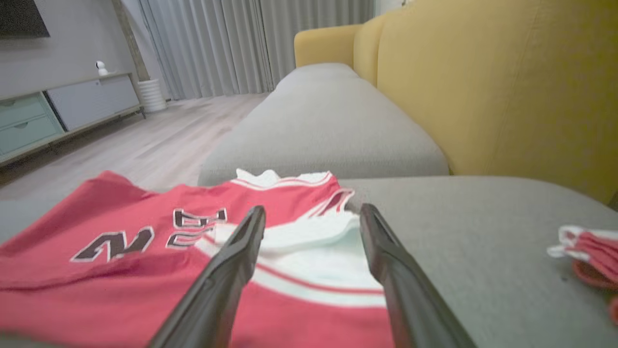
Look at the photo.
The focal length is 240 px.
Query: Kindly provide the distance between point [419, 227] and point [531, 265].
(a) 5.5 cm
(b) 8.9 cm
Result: b
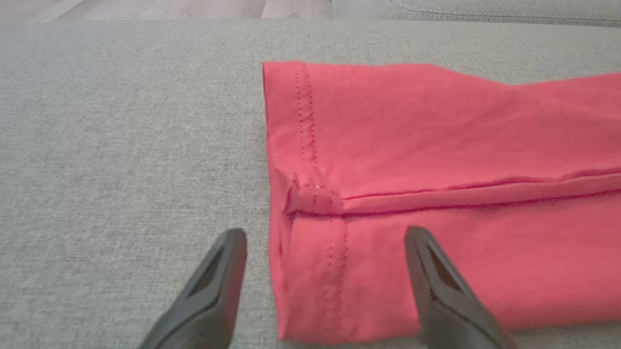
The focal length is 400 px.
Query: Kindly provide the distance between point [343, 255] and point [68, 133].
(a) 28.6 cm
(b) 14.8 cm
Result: b
